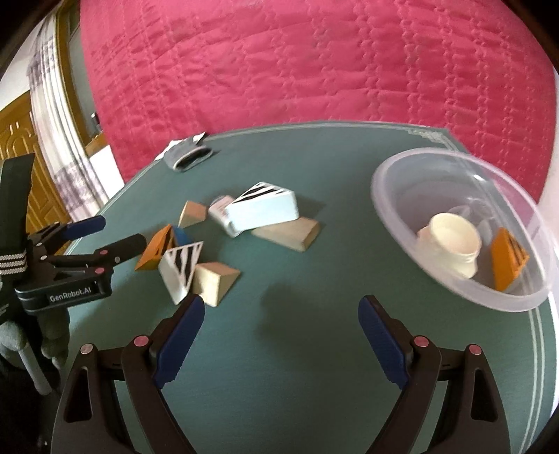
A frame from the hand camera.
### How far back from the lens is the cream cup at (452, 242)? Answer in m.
0.126 m

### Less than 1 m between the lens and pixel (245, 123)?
yep

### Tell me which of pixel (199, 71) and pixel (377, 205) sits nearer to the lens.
pixel (377, 205)

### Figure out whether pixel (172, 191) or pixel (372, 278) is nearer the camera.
pixel (372, 278)

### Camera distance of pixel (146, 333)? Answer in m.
0.150 m

